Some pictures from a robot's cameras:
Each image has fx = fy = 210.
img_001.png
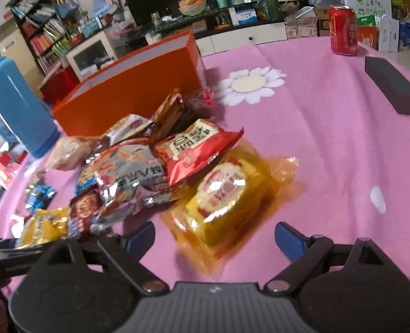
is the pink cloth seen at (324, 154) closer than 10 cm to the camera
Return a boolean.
false
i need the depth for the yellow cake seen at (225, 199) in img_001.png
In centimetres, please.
about 14.9 cm
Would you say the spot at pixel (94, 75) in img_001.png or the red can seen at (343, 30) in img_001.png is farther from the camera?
the spot at pixel (94, 75) in img_001.png
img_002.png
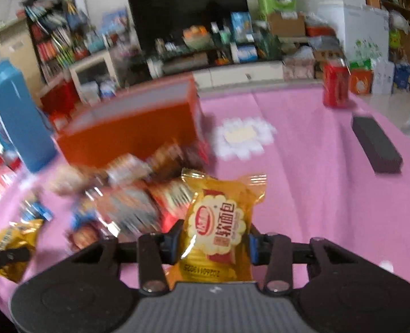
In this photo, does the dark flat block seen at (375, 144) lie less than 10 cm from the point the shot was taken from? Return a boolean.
false
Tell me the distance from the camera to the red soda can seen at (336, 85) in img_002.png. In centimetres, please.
about 37.5 cm
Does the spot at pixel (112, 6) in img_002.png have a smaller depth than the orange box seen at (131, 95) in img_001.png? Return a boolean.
false
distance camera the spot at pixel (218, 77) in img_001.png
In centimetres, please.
about 39.4 cm
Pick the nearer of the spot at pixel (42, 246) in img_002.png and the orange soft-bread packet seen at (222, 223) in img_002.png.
the orange soft-bread packet seen at (222, 223) in img_002.png
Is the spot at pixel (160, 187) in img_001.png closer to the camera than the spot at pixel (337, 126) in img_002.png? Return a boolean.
true
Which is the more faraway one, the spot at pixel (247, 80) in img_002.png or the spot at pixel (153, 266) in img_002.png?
the spot at pixel (247, 80) in img_002.png
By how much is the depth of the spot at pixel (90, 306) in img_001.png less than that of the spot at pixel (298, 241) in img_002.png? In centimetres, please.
15.7 cm
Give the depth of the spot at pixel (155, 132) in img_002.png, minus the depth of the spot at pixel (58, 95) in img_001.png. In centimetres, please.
-125.6 cm
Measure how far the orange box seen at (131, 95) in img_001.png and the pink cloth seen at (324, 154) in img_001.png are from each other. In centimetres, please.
about 28.0 cm
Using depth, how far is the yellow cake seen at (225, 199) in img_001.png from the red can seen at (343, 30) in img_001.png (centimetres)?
about 42.8 cm
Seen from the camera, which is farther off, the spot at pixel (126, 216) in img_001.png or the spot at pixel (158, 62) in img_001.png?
the spot at pixel (158, 62) in img_001.png
